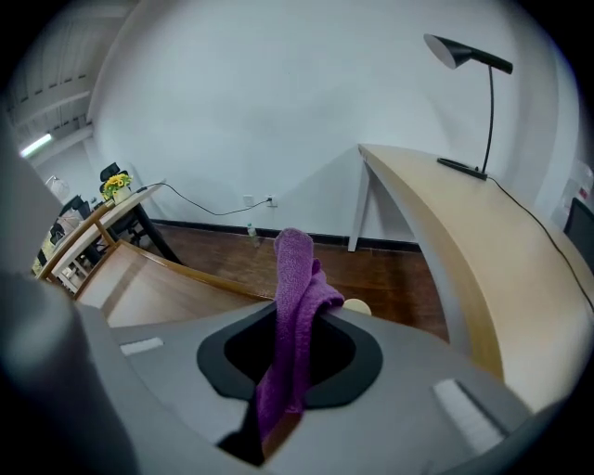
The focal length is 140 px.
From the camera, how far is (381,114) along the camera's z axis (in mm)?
477

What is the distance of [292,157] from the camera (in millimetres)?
745

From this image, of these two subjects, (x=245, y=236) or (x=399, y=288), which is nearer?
(x=399, y=288)

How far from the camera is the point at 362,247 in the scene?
1000 mm

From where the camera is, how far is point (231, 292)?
158 millimetres

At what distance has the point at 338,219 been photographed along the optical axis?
925 mm

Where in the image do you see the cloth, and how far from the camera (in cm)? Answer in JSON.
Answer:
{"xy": [297, 270], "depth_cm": 9.5}

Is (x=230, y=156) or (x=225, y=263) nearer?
(x=230, y=156)

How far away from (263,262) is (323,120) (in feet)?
3.19

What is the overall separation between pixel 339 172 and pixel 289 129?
0.36 metres

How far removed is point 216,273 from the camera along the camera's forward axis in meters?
0.97

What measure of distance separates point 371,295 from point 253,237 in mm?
922

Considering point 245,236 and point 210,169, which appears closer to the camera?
point 210,169

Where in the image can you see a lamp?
(469, 57)

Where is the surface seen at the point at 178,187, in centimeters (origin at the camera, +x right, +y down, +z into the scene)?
(-121.8, -46.2, 113.2)

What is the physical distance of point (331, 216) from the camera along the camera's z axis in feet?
3.03

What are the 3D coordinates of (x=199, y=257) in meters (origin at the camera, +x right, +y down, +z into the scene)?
(-0.898, 0.222, 1.104)

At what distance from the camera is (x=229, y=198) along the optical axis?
1056mm

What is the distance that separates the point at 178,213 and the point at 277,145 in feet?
4.97
